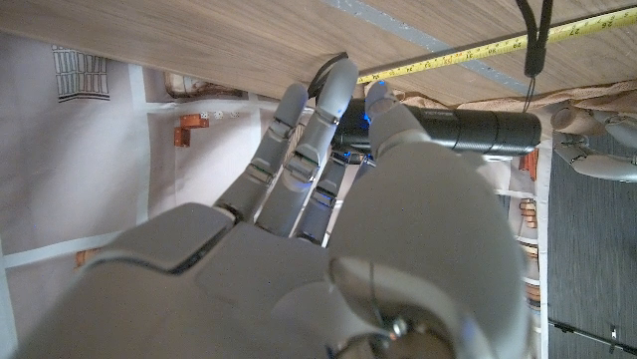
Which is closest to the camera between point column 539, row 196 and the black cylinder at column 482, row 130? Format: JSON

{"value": "black cylinder at column 482, row 130"}

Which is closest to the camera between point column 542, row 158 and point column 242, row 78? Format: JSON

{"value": "point column 242, row 78"}

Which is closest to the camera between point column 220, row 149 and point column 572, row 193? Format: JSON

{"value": "point column 220, row 149"}

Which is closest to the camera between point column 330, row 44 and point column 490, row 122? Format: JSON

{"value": "point column 490, row 122"}

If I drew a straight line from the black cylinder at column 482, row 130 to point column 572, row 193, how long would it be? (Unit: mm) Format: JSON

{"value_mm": 2032}

